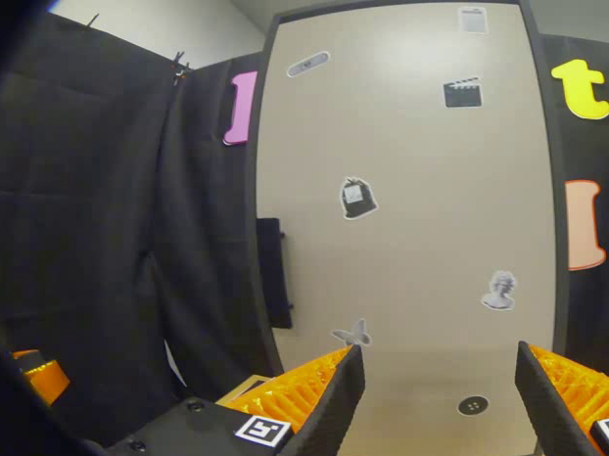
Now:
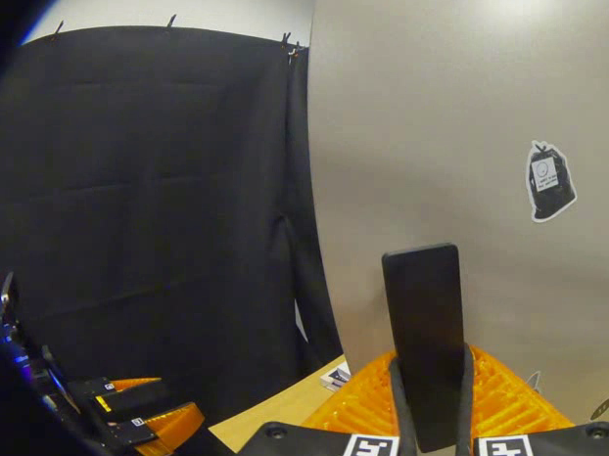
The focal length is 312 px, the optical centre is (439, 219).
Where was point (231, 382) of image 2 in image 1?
[121, 425]
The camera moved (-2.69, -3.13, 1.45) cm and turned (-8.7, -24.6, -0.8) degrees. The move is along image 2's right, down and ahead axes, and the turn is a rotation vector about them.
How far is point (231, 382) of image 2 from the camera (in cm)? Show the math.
Match in image 1: (121, 425)
Lens distortion: too large to triangulate
Depth by eye: about 95.4 cm
